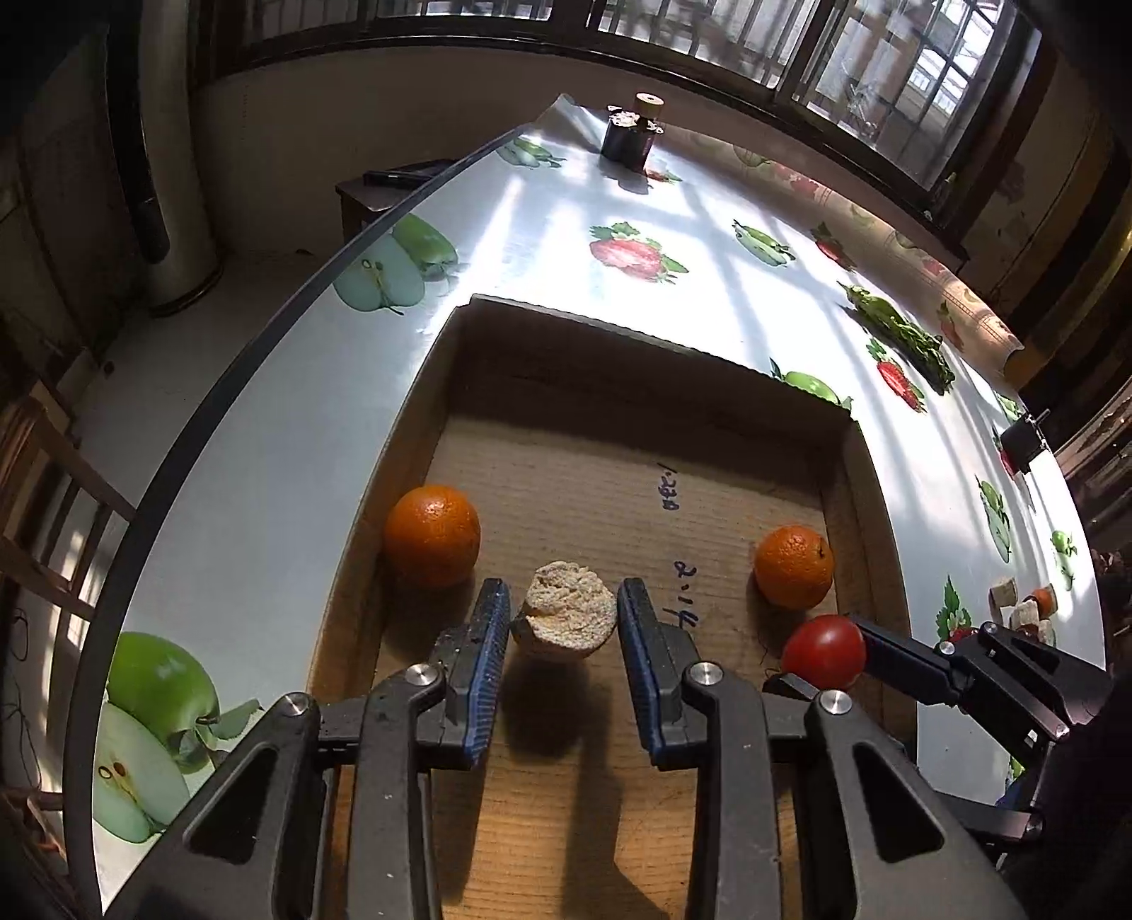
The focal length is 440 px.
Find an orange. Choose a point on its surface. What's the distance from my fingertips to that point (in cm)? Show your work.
Where the fingertips would meet: at (563, 590), depth ≈ 13.1 cm
Orange: at (434, 522), depth ≈ 11.9 cm
Ahead = object depth - fingertip depth = 11.9 - 13.1 = -1.2 cm
Right of the fingertips ≈ -3.6 cm
Down from the fingertips ≈ -2.2 cm
Straight-line distance = sqrt(ahead^2 + right^2 + down^2) = sqrt((-1.2)^2 + (-3.6)^2 + (-2.2)^2) = 4.4 cm
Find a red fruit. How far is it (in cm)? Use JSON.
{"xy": [638, 260], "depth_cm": 28.2}
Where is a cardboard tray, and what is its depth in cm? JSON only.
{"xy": [567, 423], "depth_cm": 18.4}
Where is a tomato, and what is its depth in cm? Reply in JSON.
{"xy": [823, 650], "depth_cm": 11.3}
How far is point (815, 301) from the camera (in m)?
0.329
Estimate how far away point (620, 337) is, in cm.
17.3
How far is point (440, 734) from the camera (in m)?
0.065
